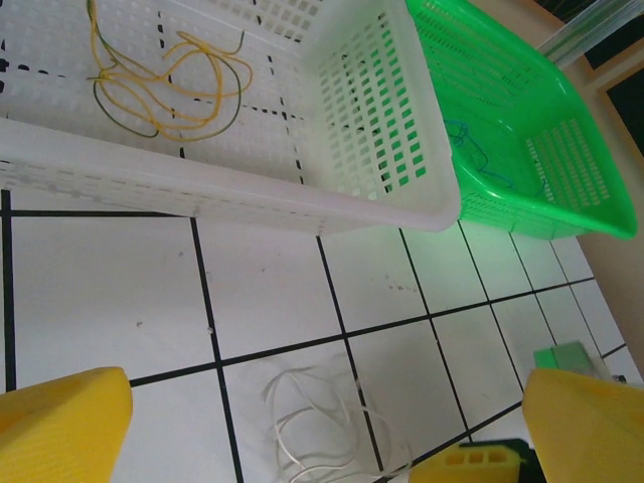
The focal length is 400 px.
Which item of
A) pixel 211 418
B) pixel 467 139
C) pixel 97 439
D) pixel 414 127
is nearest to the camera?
pixel 97 439

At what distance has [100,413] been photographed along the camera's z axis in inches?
3.24

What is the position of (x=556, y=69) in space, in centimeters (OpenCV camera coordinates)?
(33.0, -24.3, 54.9)

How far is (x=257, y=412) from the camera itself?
0.242m

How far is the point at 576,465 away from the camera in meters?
0.077

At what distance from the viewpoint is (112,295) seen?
222 mm

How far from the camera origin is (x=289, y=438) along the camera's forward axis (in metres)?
0.246

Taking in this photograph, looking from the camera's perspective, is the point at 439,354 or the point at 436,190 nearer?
the point at 436,190

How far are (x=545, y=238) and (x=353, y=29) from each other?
37.7cm

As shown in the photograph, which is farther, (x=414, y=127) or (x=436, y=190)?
(x=414, y=127)

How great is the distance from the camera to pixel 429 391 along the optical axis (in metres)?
0.324

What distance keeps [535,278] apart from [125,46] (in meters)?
0.497

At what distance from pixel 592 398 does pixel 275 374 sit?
207 millimetres

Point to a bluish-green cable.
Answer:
(464, 136)

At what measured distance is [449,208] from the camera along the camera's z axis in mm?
251

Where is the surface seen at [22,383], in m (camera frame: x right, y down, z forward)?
(-0.141, 0.066, 0.186)

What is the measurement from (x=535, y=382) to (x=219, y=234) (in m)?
0.222

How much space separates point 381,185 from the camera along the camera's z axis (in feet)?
0.980
